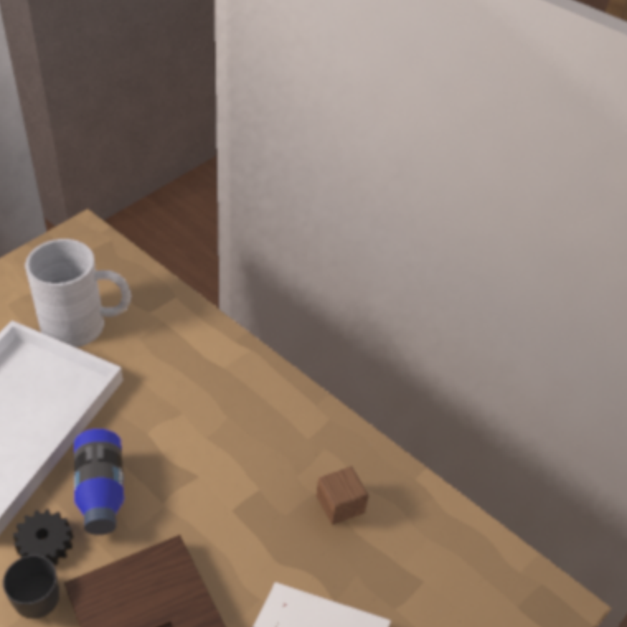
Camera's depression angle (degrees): 46
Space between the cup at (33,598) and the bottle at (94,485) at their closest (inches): 1.9
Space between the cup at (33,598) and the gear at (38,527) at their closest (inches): 0.2
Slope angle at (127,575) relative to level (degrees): 0
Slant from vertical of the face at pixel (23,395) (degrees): 90
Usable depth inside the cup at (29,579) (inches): 1.3
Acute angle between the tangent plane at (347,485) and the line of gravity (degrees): 90
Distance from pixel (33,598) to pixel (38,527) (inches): 2.6
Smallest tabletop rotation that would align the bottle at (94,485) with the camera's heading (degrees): 14
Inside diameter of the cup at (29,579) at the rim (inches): 1.8
